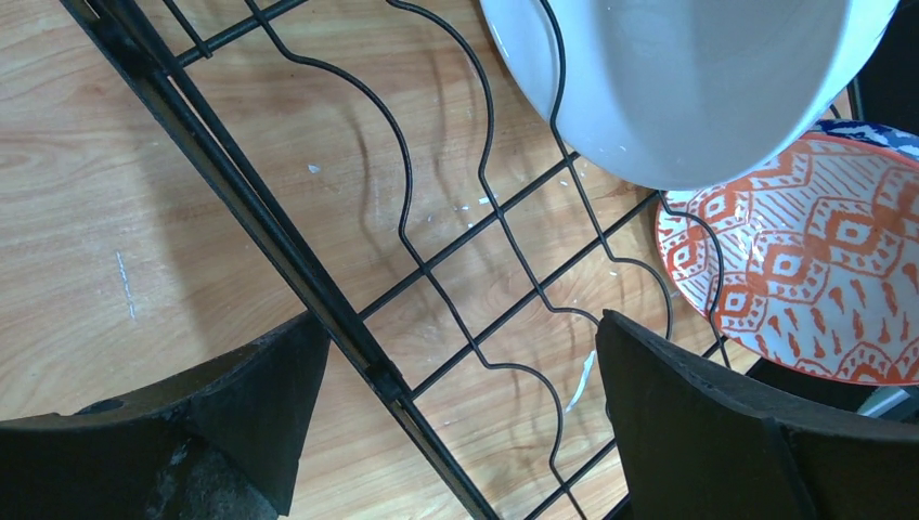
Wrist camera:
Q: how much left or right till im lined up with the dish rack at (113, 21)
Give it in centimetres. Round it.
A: That's 10 centimetres left.
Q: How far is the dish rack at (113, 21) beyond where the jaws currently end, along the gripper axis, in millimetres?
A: It's 58 millimetres.
